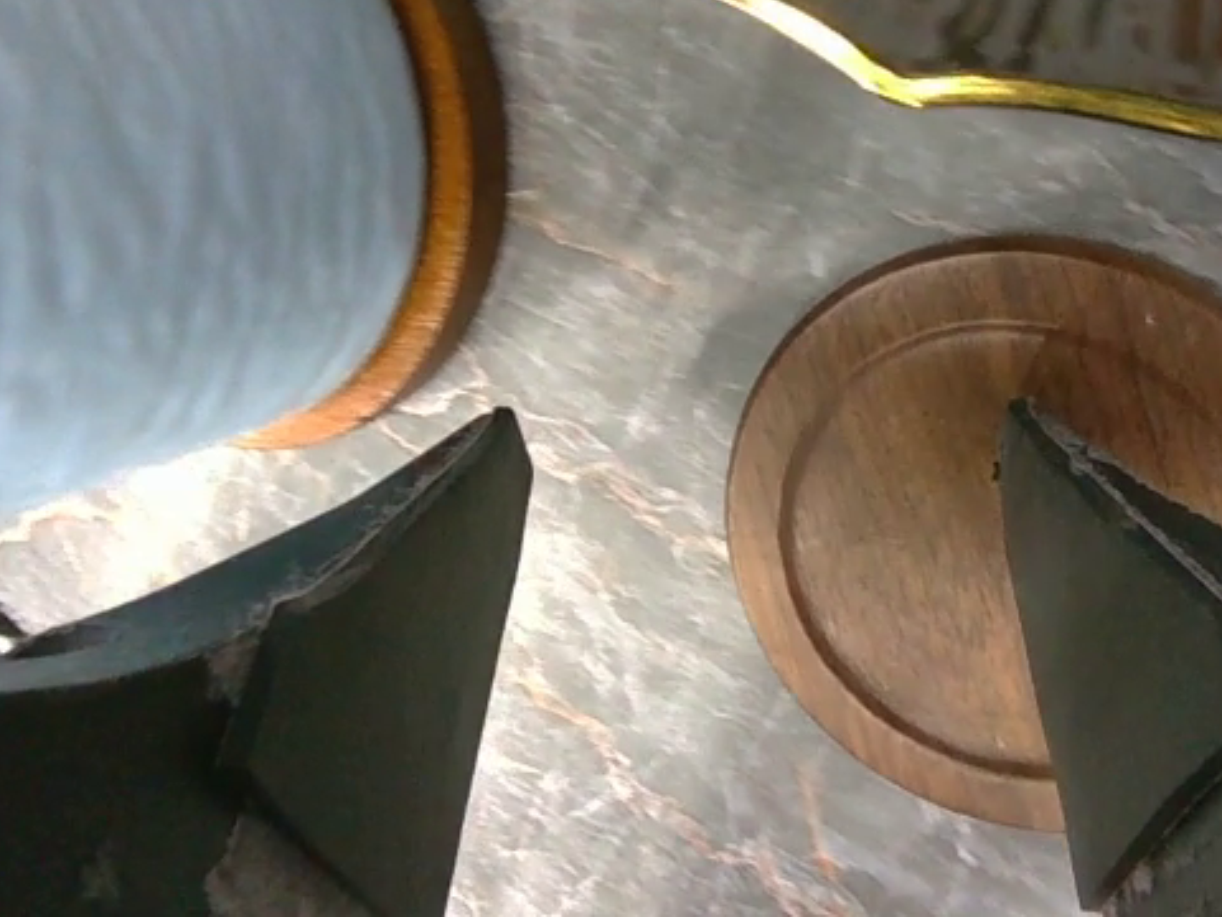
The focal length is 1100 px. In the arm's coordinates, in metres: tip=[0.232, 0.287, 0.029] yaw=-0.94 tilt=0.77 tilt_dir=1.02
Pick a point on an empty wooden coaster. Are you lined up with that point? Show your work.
Empty wooden coaster: at (895, 524)
Going straight down, the gripper lands at: (799, 404)
Error right in the image ≈ 0.015 m
Error up in the image ≈ -0.017 m
Image right, in the arm's axes = (cos(yaw), sin(yaw)) = (cos(-0.94), sin(-0.94)) = (0.590, -0.808)
Image up, in the arm's axes = (-sin(yaw), cos(yaw)) = (0.808, 0.590)
Move = error right × image right + error up × image up = 0.015 × (0.590, -0.808) + (-0.017) × (0.808, 0.590) = (-0.005, -0.022) m
Target = tip + move = (0.232, 0.287) + (-0.005, -0.022) = (0.227, 0.265) m
Length of the move = √((-0.005)² + (-0.022)²) = 0.023 m
Lined up (within 0.02 m)? 0.023 ≥ 0.02, so no
